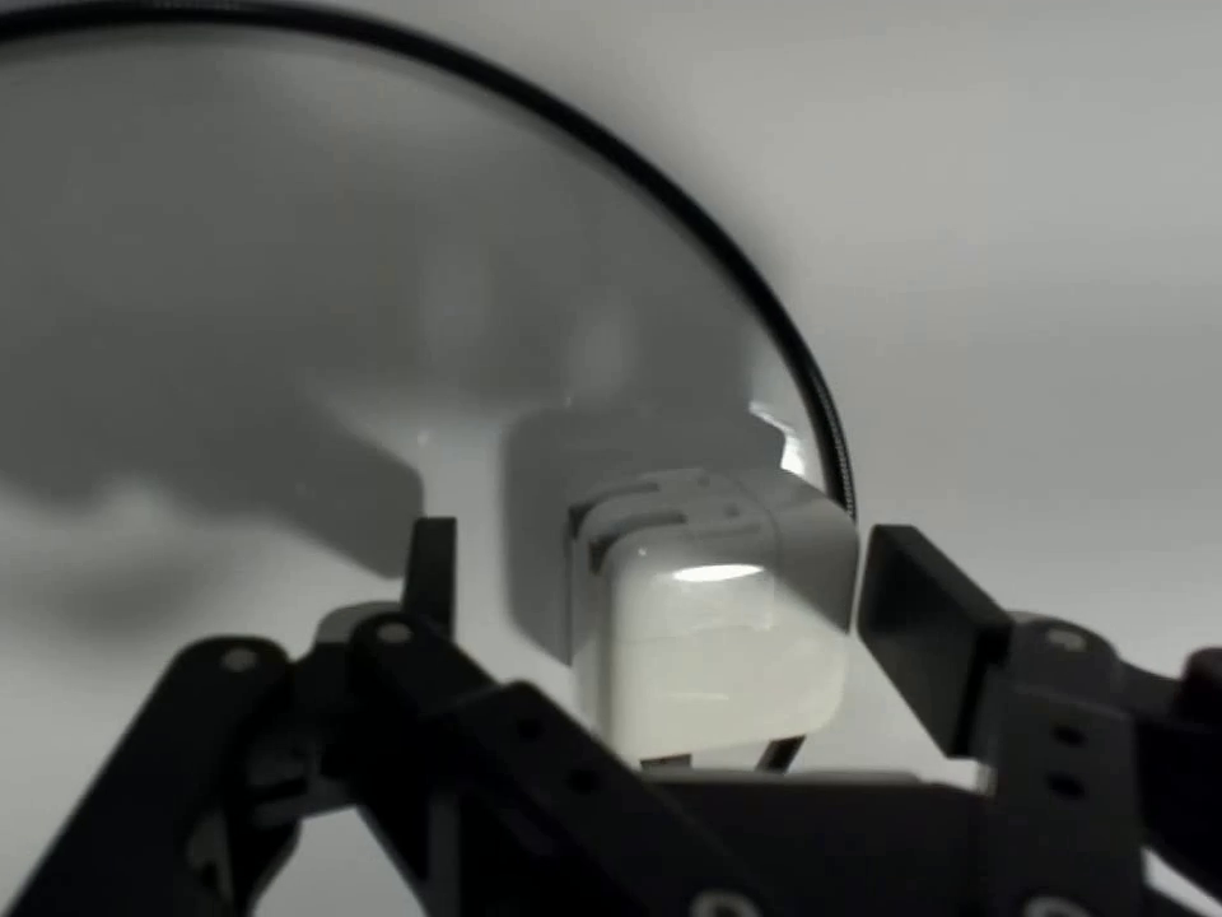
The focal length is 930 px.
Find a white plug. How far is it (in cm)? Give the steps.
Location: (710, 558)
Endpoints: (572, 614), (848, 614)
Size in pixels = 848 - 572 = 276 px
Physical size ~ 4.9 cm
Distance from the camera = focal length * physical size / size in pixels = 930 * 4.9 / 276 = 16.5 cm
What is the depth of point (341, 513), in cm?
17.3
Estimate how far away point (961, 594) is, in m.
0.134
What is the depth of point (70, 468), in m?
0.160
